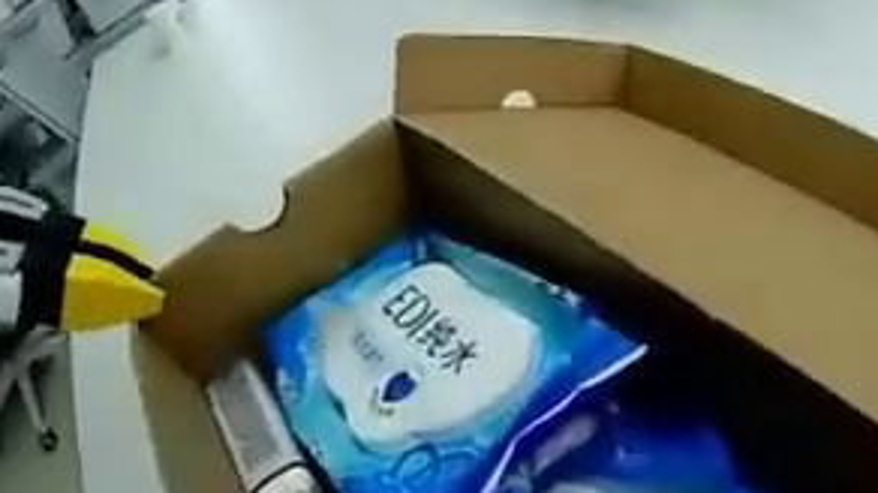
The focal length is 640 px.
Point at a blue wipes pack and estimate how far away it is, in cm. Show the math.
Pixel: (440, 350)
Opposite edges: (331, 479), (520, 269)
Apparent size = √((520 − 331)² + (479 − 269)²) = 283 px
Actual size ≈ 10.2 cm
Distance from the camera = focal length × actual size / apparent size = 640 × 10.2 / 283 = 23.1 cm
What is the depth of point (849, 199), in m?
0.266
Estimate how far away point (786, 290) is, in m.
0.182
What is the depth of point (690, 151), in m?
0.310
